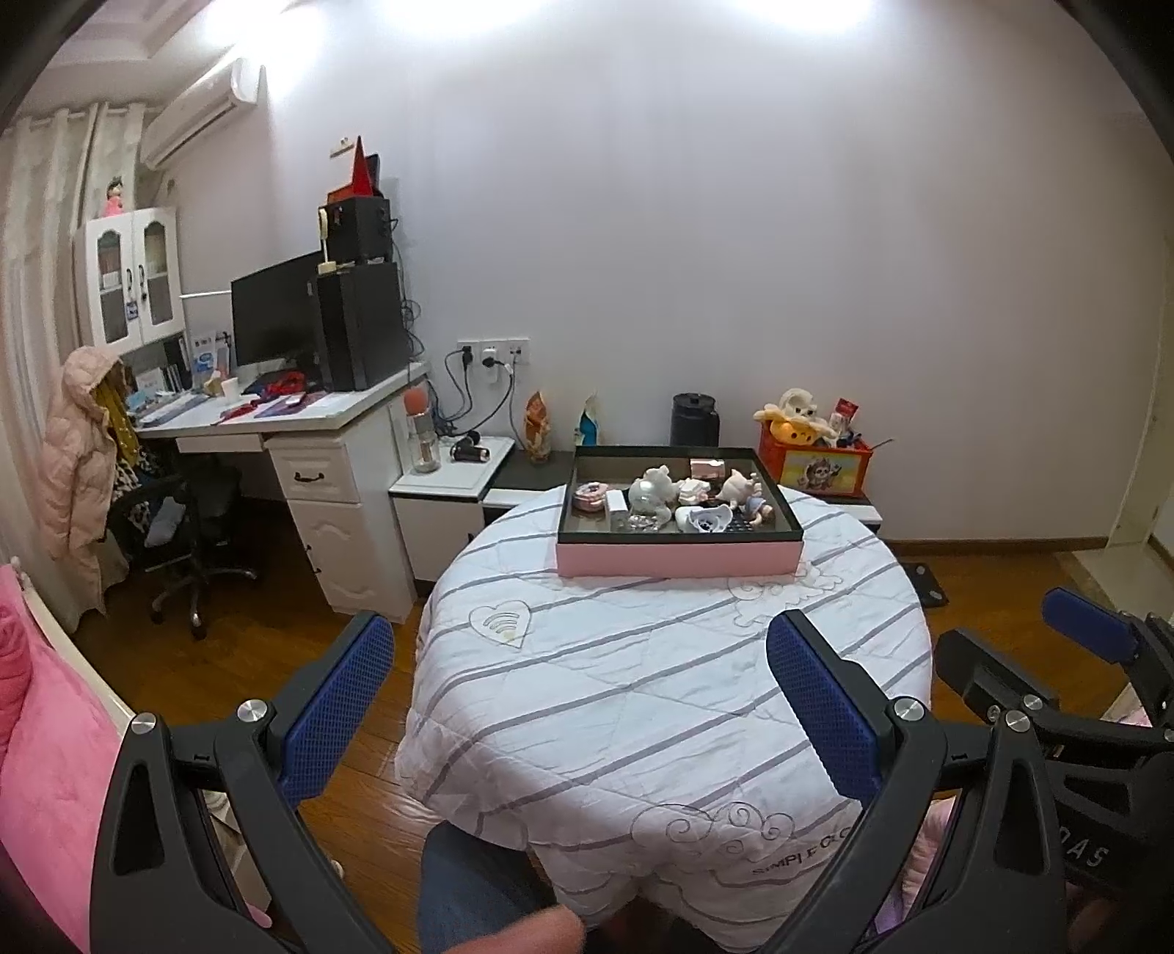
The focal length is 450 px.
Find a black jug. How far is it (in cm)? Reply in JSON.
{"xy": [692, 417], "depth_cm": 129.4}
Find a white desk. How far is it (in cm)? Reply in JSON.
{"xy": [294, 434], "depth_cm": 105.7}
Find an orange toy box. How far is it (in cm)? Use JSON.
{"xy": [813, 457], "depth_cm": 118.5}
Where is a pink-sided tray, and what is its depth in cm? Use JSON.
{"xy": [680, 558], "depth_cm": 48.6}
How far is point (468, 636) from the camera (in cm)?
42.3
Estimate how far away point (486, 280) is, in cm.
133.8
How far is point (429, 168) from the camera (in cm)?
116.9
